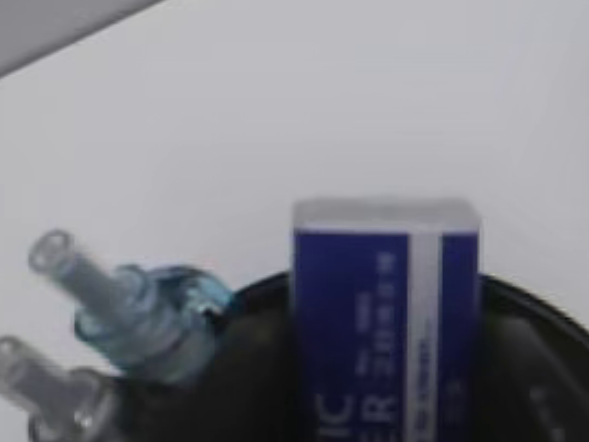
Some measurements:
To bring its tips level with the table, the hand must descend 11.7cm.
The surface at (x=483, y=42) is 0.0cm above the table.
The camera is 23.9cm above the table.
